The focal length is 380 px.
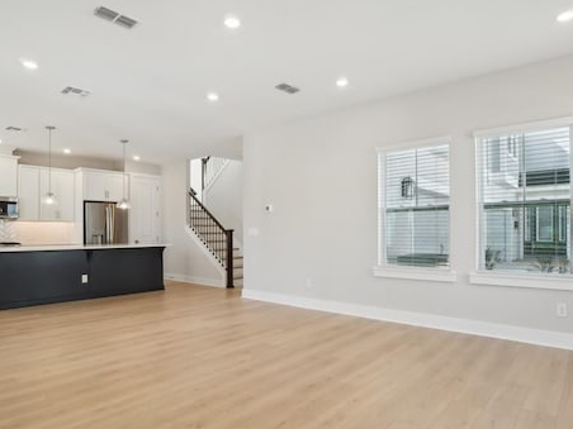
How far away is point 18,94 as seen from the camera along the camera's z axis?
16.5 feet

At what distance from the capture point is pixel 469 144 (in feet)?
15.1

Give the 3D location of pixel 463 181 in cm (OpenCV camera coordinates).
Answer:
(212, -39, 462)

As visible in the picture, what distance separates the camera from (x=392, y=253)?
17.2 feet

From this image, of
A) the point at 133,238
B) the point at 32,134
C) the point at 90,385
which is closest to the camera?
the point at 90,385

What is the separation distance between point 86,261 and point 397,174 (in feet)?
18.1

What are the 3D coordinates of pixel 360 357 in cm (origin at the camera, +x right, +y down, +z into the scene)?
(71, 138, 359)

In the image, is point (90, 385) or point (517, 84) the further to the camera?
point (517, 84)

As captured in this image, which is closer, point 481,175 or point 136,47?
point 136,47

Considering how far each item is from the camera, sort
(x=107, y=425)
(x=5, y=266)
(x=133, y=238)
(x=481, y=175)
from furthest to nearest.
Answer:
(x=133, y=238)
(x=5, y=266)
(x=481, y=175)
(x=107, y=425)

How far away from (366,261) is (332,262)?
0.58 meters

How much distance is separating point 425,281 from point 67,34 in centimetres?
469

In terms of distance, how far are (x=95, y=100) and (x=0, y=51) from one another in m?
1.48

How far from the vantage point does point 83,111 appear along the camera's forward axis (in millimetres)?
5802

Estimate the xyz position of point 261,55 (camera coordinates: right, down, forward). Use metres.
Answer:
(-0.25, -1.61, 3.97)

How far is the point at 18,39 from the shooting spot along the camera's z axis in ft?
11.9

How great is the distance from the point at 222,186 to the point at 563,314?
880cm

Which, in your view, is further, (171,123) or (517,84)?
(171,123)

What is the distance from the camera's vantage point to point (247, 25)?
3425 millimetres

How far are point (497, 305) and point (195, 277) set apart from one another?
6735mm

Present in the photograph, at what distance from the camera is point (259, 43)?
3.74 metres

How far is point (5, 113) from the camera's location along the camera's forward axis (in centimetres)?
583

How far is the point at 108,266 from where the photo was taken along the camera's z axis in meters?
7.11
